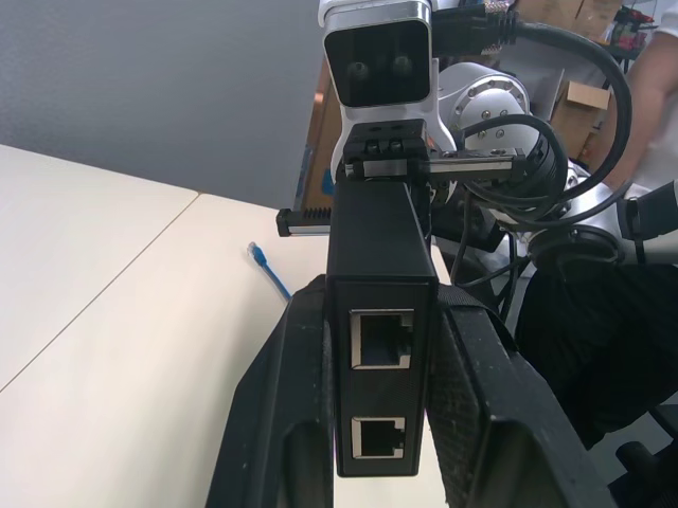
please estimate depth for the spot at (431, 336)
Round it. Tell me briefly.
The spot at (431, 336) is at a depth of 0.08 m.

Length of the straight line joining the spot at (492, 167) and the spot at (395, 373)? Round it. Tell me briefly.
The spot at (492, 167) and the spot at (395, 373) sit about 0.13 m from each other.

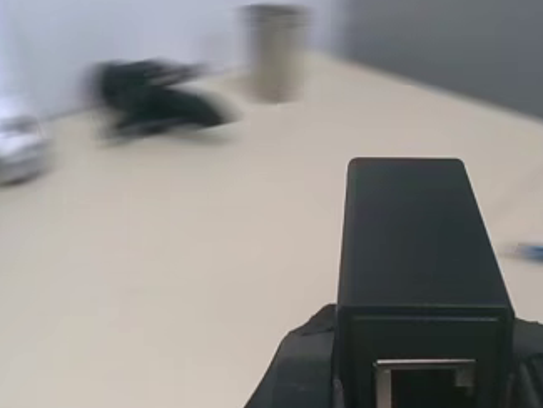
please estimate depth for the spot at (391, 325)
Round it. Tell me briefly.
The spot at (391, 325) is at a depth of 0.07 m.

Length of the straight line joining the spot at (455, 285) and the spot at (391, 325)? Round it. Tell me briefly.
The spot at (455, 285) and the spot at (391, 325) sit about 0.01 m from each other.

